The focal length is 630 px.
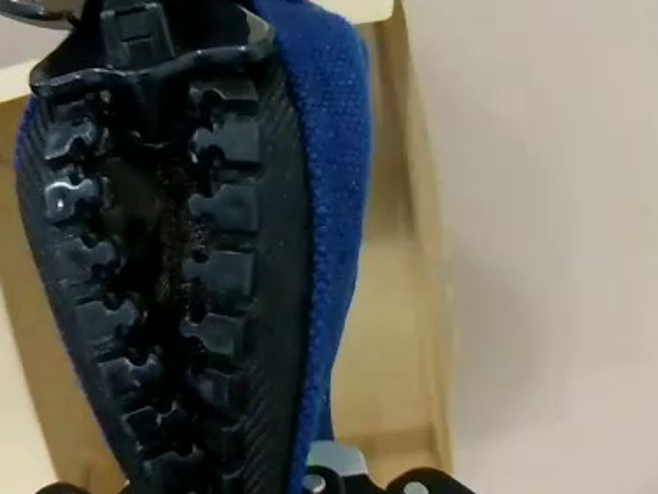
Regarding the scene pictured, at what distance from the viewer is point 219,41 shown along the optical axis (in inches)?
3.10

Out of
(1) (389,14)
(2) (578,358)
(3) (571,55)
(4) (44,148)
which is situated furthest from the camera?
(2) (578,358)

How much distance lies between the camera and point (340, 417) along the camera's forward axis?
0.35 meters

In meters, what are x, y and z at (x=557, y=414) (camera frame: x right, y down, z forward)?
(0.138, 0.099, 0.355)

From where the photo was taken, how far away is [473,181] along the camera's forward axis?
0.33 metres

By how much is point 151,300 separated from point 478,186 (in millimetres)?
273

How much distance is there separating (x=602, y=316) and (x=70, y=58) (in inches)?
13.14

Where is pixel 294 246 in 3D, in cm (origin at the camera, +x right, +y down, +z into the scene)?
(-0.4, 0.0, 7.9)

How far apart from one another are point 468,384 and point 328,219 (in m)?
0.29

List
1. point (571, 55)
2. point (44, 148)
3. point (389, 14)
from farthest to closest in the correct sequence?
point (571, 55), point (389, 14), point (44, 148)

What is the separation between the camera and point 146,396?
0.07 metres

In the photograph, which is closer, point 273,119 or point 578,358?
point 273,119

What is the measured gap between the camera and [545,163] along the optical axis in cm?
32.5

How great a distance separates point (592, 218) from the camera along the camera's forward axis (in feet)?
1.09

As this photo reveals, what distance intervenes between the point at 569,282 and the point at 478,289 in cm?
5.4

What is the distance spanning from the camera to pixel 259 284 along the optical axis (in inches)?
2.99

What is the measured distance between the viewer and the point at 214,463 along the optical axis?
0.259 ft

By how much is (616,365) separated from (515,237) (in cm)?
10.5

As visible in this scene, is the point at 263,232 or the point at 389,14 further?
the point at 389,14

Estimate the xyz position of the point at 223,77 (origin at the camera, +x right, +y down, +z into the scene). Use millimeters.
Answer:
(-13, -21, 77)

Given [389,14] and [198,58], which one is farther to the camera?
[389,14]

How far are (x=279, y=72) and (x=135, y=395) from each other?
0.146ft

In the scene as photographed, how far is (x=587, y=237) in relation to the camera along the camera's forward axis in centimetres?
33.3
